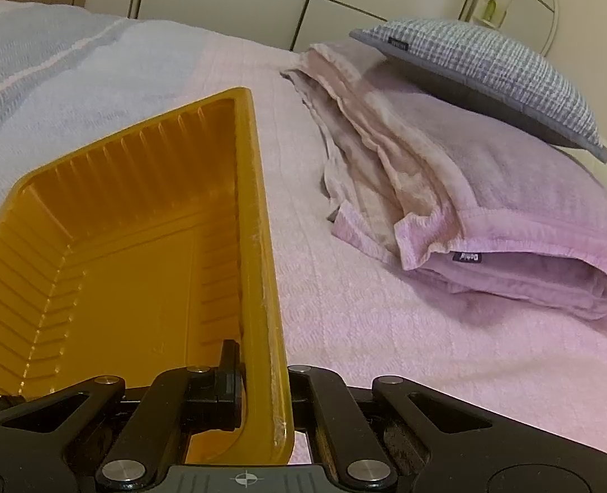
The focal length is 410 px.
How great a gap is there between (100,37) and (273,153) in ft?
1.944

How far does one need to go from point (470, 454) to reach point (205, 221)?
0.220 meters

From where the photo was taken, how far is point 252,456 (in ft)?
0.275

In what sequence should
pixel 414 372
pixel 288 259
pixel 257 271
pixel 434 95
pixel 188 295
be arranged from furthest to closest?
pixel 434 95 > pixel 288 259 > pixel 414 372 > pixel 188 295 > pixel 257 271

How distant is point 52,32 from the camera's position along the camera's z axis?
75.0cm

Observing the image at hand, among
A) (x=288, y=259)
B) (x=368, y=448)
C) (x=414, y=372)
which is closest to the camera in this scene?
(x=368, y=448)

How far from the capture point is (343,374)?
30.6cm

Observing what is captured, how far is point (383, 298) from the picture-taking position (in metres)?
0.380

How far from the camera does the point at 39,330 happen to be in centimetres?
21.5

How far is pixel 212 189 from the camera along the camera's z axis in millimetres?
271

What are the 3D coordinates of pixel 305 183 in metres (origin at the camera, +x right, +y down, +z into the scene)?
(0.003, -0.083, 0.547)

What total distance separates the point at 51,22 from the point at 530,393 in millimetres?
1211

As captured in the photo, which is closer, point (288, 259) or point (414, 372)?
point (414, 372)

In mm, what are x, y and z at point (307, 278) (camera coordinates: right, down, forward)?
(3, 27, 362)

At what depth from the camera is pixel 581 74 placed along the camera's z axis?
1340 millimetres

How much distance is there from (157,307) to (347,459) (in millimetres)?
176

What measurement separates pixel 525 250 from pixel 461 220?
0.108 m

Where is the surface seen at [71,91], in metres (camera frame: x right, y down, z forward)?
(-0.332, -0.231, 0.514)

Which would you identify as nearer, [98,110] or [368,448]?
[368,448]

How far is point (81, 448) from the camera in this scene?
0.193ft

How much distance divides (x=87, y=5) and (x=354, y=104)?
6.036ft

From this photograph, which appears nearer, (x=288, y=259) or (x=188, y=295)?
(x=188, y=295)

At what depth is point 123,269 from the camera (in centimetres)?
24.1
